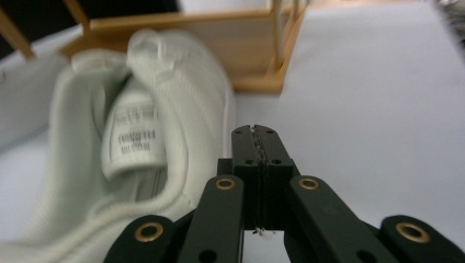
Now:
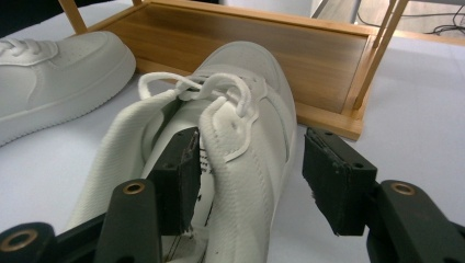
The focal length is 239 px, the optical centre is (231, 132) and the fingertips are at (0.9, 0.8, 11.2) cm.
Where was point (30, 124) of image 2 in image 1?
out of view
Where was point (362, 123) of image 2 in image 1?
[284, 80]
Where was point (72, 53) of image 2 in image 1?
[18, 76]
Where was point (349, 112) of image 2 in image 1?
[272, 73]
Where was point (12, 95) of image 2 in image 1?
out of view
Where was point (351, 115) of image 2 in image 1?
[273, 75]
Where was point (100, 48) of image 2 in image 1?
[42, 68]
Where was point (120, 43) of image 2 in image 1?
[64, 62]
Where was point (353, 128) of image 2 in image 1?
[275, 83]
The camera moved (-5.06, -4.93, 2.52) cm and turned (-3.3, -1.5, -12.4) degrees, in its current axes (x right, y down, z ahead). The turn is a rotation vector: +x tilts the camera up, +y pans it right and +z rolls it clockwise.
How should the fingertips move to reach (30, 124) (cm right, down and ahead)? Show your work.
Match in image 1: out of view, so can't triangulate
Depth by eye: about 24.8 cm
Right of the camera: about -21.2 cm
Down from the camera: about -0.8 cm
From the fingertips = (right, down, depth) - fingertips = (-21.2, -0.8, 24.8) - (0.9, 0.8, 11.2) = (-22.1, -1.6, 13.6) cm
Would the fingertips close on that exact spot? no
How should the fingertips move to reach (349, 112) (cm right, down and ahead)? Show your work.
Match in image 1: (272, 73)
Lens distortion: small
Corrected for the turn = (272, 73) rotated by (3.3, 1.5, 12.4) degrees = (293, 69)
Disparity in x = 293 - 349 = -56 px
Pixels from centre = 293 - 231 = 62 px
Depth = (focal length * move right - pixels from centre * move ahead) / disparity = (239 * (-5.06) - 62 * 2.52) / (-56) = (-1209.34 - 156.24) / (-56) = -1365.58 / (-56) = 24.4 cm
Right of the camera = (x - centre x) * depth / focal length = (349 - 231) * 24.4 / 239 = 12.0 cm
Down from the camera = (y - centre y) * depth / focal length = (112 - 132) * 24.4 / 239 = -2.0 cm
From the fingertips = (right, down, depth) - fingertips = (12.0, -2.0, 24.4) - (0.9, 0.8, 11.2) = (11.1, -2.8, 13.2) cm
Would the fingertips close on that exact spot? no
